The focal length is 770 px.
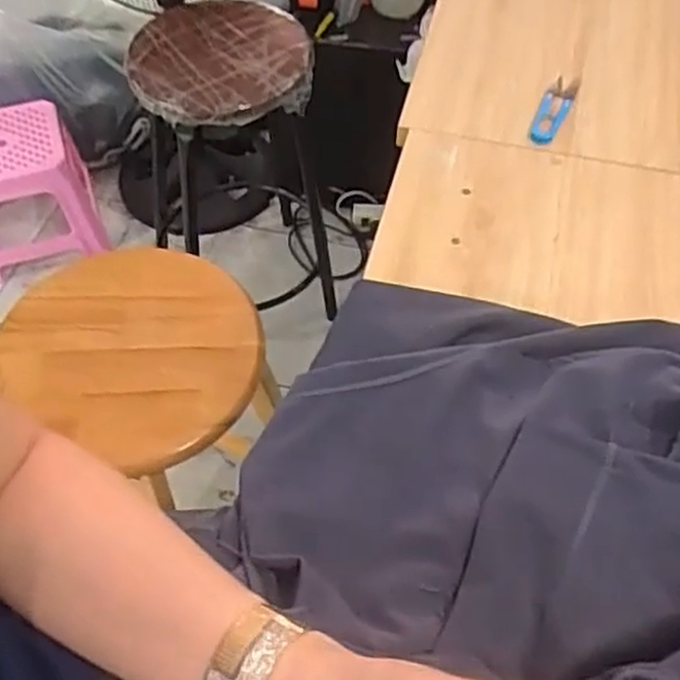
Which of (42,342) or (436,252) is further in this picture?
(42,342)

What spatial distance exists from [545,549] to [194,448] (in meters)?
0.389

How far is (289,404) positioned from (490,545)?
16.9 centimetres

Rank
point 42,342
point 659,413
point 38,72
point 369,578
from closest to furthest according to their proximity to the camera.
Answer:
1. point 369,578
2. point 659,413
3. point 42,342
4. point 38,72

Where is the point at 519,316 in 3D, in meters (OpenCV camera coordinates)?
(0.143, -0.019, 0.610)

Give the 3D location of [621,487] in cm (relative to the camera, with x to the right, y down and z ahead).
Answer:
(17.8, 9.3, 48.7)

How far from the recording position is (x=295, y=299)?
1531mm

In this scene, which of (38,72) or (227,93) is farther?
(38,72)

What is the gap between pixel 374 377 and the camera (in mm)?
568

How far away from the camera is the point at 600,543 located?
18.64 inches

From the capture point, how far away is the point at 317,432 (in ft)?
1.775

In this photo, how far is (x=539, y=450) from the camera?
51.2cm

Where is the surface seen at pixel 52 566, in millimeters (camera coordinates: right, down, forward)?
(-128, 101, 347)

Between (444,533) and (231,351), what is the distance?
1.207 ft

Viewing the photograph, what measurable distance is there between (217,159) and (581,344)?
1.320 m

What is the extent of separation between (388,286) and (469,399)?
0.459 feet

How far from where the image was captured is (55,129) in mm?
1490

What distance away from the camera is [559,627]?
459mm

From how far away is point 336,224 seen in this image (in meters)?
1.697

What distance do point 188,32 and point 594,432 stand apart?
0.921 metres

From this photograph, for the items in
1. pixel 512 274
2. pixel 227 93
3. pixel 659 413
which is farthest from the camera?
pixel 227 93

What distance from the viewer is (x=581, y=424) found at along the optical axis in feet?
1.714
